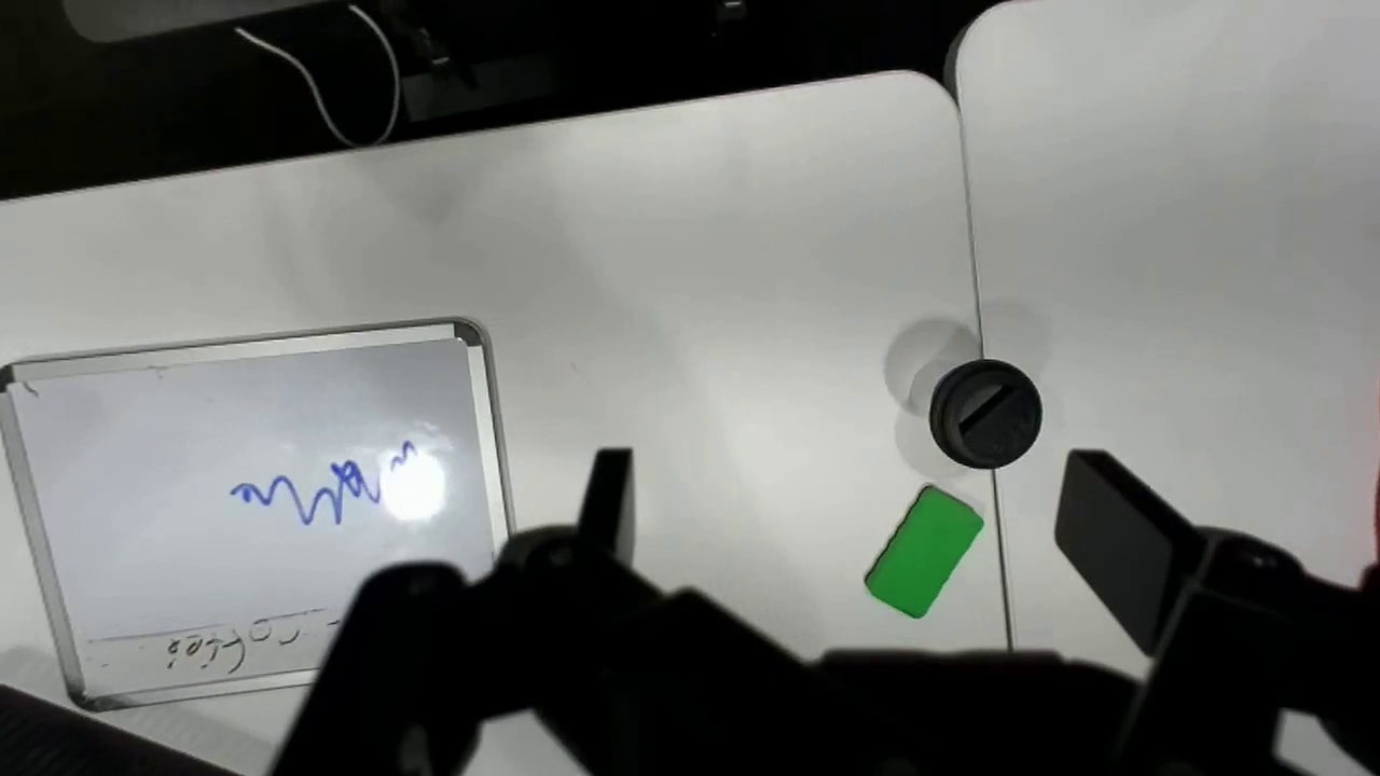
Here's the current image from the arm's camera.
* **the eraser maximum length:** 11 cm
* **width of the eraser in scene:** 6 cm
